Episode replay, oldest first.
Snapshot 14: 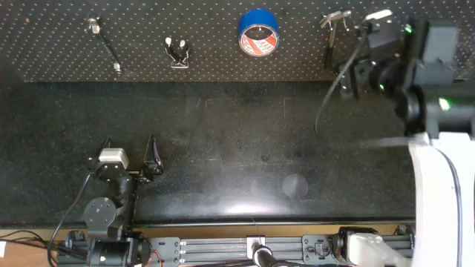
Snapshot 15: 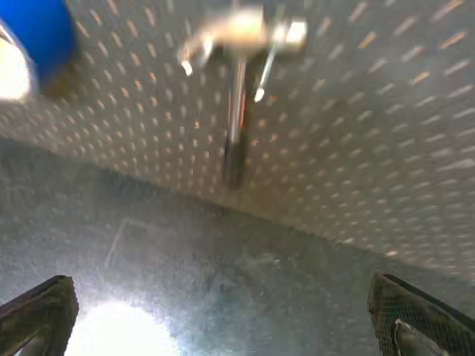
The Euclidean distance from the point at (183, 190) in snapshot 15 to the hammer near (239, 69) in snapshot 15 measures 20.1 cm.
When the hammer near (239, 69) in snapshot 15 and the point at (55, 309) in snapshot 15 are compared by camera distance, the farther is the hammer near (239, 69) in snapshot 15.
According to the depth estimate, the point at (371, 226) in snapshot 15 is 33.0 cm from the camera.
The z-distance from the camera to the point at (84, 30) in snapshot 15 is 20.9 cm.
